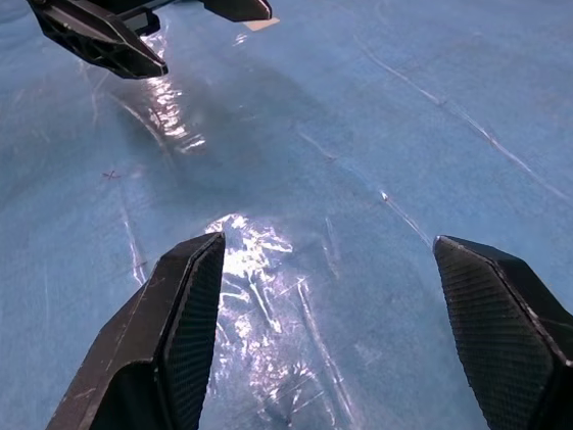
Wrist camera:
What's the distance from my viewpoint to pixel [251, 215]? Answer in inches. Use a full sentence.
Pixel [251, 215] appears at a camera distance of 7.6 in.
Which of the two, pixel [499, 195] or pixel [162, 162], is further from the camera? Use a full sentence.
Comparing pixel [499, 195] with pixel [162, 162], the object at greater depth is pixel [162, 162].
Give me the depth of pixel [396, 329]. Answer in inches. Use a full sentence.
In camera coordinates, pixel [396, 329] has a depth of 5.6 in.
